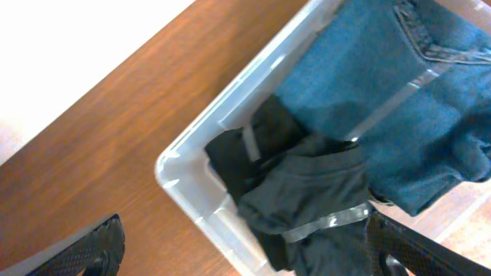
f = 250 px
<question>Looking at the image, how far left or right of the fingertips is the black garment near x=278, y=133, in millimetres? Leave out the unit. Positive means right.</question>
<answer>41</answer>
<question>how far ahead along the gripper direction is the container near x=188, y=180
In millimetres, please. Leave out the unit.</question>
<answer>213</answer>
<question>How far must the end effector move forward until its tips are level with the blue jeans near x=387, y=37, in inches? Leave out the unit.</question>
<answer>8.9</answer>
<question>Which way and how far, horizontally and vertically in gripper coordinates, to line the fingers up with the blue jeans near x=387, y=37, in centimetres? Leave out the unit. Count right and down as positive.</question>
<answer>15.7, -5.2</answer>
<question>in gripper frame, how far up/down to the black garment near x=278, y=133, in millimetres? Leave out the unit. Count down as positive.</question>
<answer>60</answer>
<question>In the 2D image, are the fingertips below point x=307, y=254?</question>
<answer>no</answer>
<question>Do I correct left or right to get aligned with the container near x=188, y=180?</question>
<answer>left</answer>
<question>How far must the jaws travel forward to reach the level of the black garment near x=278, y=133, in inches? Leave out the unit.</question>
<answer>8.5</answer>
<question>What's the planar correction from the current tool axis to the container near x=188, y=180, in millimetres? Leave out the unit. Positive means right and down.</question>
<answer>-80, 131</answer>
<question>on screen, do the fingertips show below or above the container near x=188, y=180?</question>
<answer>below</answer>
